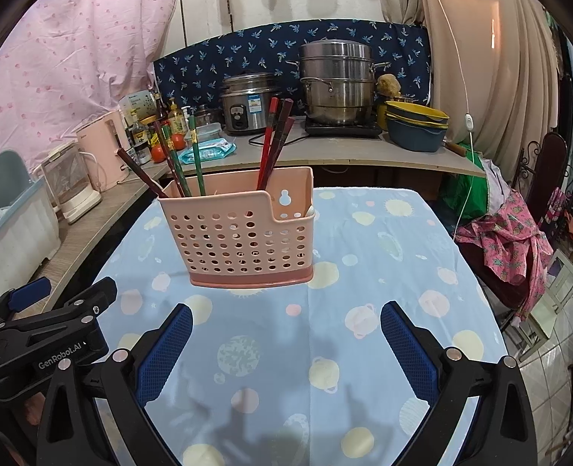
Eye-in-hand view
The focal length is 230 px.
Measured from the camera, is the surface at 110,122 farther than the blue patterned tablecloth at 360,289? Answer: yes
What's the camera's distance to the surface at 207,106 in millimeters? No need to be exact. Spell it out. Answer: one thousand eighty millimetres
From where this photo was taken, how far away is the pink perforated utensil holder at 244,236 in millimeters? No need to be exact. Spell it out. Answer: two hundred sixty-eight millimetres
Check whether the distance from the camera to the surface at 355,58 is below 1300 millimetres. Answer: yes
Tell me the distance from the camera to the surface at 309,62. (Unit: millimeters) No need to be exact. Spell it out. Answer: six hundred forty-nine millimetres
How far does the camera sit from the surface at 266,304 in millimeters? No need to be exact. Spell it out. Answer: two hundred ninety-one millimetres
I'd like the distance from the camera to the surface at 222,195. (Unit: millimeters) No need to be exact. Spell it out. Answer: two hundred thirty-three millimetres
